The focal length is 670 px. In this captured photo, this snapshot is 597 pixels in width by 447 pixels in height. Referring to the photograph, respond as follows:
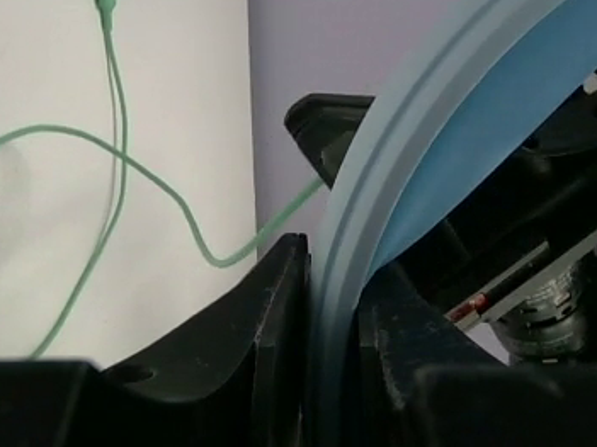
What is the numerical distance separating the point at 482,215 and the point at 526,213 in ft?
0.051

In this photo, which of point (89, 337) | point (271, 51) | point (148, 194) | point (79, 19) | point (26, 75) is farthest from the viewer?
point (271, 51)

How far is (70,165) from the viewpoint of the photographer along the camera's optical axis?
1.335ft

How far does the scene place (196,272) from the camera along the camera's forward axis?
0.629 m

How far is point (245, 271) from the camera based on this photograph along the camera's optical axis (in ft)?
2.587

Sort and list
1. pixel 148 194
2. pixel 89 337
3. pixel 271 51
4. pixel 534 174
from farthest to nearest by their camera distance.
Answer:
pixel 271 51
pixel 148 194
pixel 89 337
pixel 534 174

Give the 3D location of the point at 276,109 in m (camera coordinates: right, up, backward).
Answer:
(-0.025, 0.132, -0.770)

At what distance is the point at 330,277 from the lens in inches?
4.29

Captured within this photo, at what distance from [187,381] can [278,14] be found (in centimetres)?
70.7

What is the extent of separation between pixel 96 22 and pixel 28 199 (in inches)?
4.87

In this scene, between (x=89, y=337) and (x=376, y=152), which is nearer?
(x=376, y=152)

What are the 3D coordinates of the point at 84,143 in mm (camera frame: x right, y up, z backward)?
(-131, 50, -420)

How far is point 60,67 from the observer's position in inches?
15.24

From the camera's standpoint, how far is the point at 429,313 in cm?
9.6

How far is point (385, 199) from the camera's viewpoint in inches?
4.17

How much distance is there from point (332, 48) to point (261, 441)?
69.2cm

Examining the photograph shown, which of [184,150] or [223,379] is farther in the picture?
[184,150]

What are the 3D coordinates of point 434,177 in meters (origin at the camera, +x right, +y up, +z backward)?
(0.024, 0.008, -0.114)

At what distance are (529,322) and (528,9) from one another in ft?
0.697

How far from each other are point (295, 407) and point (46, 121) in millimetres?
314

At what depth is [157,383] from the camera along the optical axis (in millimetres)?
72

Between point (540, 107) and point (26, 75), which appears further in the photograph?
point (26, 75)

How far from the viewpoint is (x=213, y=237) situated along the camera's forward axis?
669mm
